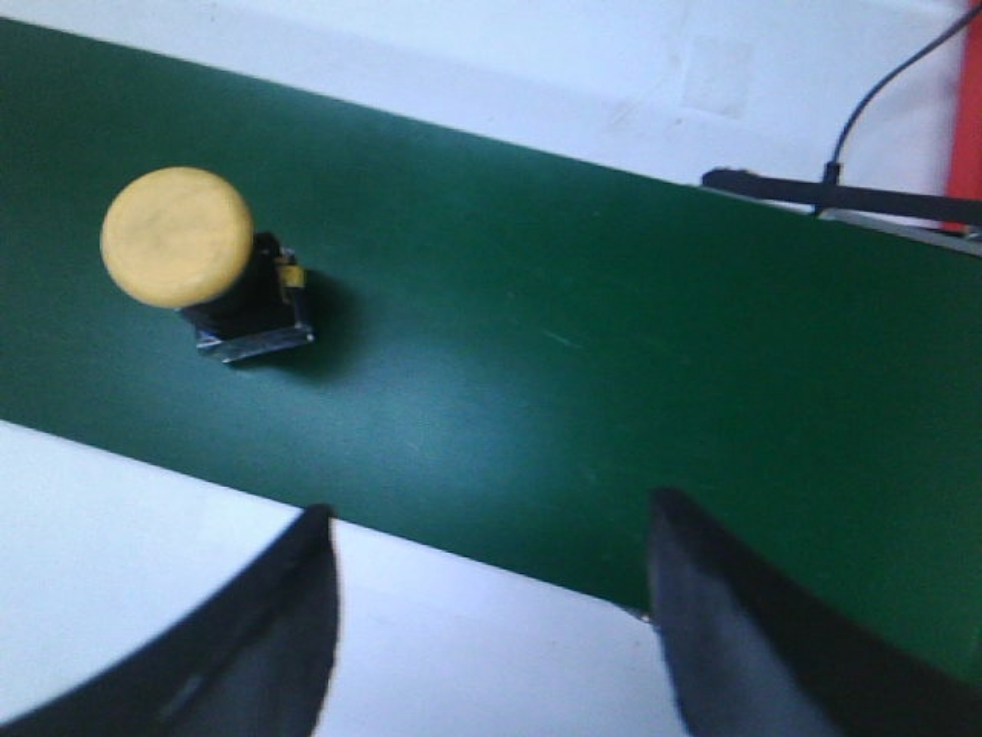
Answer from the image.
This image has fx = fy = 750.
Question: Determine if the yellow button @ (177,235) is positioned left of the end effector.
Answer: yes

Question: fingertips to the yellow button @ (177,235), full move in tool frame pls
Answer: left 0.079 m, up 0.032 m, forward 0.091 m

